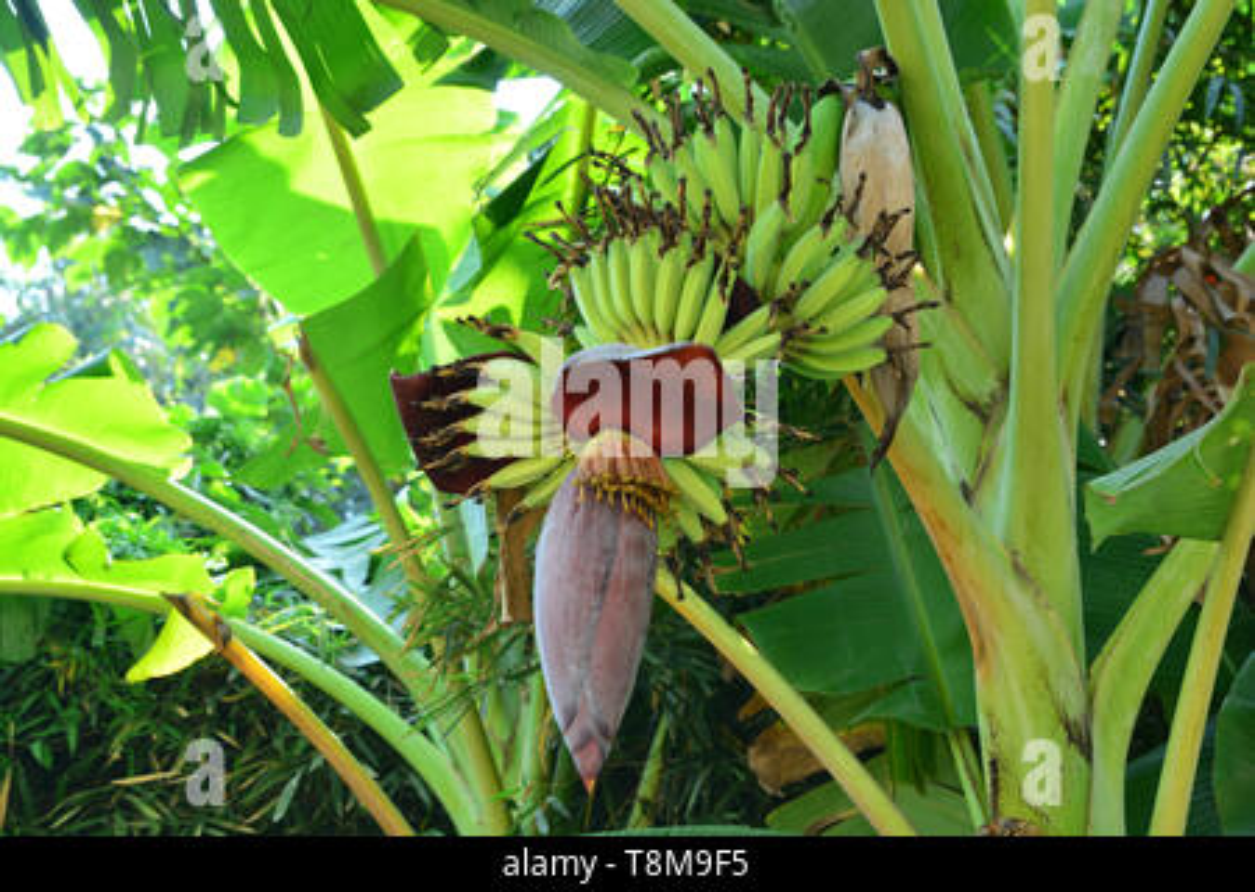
> What's the grasp width for the banana bract @ 598,589?
(a) 0.18m
(b) 0.09m
(c) 0.38m
(b)
> Compared to 0.013m, is the green banana @ 765,246 wider?
(a) Yes
(b) No
(a)
> Tell me the actual length of the banana bract @ 598,589.
(a) 0.39m
(b) 0.26m
(c) 0.17m
(b)
> Distance from camera: which is greater, the unripe banana @ 824,157 or the banana bract @ 598,589?
(a) the banana bract
(b) the unripe banana
(b)
> distance from camera to the green banana @ 765,246?
(a) 0.25m
(b) 0.87m
(c) 1.62m
(d) 0.47m
(c)
> Okay, and how long is the unripe banana @ 824,157?
(a) 0.12m
(b) 0.19m
(a)
